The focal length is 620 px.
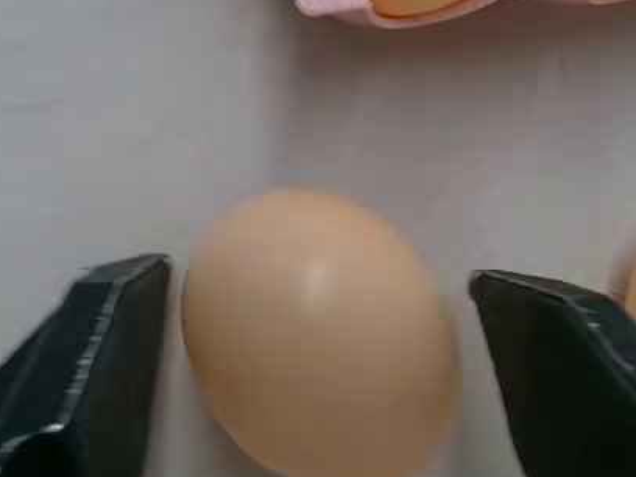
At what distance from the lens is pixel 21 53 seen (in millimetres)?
108

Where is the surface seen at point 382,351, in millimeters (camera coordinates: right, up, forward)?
(9, -15, 82)

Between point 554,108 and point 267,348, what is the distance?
0.089 metres

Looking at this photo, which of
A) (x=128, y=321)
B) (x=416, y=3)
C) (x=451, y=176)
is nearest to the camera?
(x=128, y=321)

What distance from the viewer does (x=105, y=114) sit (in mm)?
110

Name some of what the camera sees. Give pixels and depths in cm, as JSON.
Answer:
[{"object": "loose egg", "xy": [320, 340], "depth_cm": 8.1}]

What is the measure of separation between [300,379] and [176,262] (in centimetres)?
3.7

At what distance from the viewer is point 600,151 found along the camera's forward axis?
5.31 inches

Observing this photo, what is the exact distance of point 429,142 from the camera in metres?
0.126

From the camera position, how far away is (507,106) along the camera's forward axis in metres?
0.132

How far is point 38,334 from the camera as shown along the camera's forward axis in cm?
6.7

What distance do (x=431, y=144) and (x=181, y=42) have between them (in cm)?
5.3

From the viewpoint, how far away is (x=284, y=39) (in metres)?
0.124

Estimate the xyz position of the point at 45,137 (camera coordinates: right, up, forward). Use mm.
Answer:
(-48, 18, 106)

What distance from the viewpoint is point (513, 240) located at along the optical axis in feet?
0.407

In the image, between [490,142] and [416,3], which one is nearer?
[416,3]

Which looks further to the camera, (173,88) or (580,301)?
(173,88)

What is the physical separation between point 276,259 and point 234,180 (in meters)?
0.033
